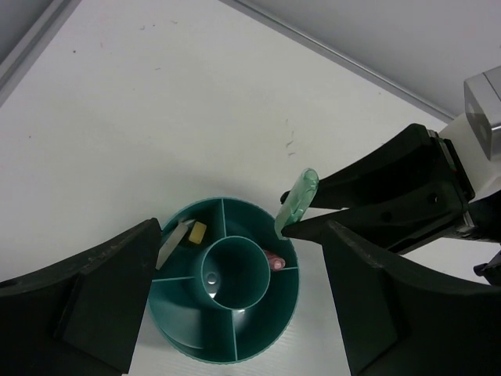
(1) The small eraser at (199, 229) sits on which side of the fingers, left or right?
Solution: Left
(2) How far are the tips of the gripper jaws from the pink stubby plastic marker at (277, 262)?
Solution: About 15.8 centimetres
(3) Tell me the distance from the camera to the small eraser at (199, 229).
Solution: About 32.4 centimetres
